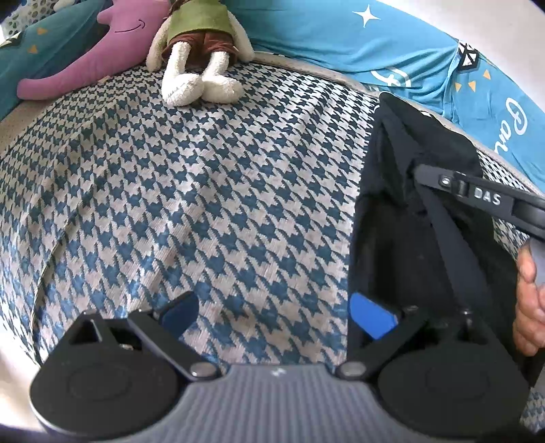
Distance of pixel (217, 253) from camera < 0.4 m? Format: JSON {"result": true}
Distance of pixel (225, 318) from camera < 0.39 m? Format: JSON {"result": true}
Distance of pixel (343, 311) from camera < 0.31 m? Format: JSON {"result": true}
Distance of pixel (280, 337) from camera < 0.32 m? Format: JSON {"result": true}
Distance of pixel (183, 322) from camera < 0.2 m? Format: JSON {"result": true}
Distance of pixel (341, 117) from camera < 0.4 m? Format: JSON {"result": true}
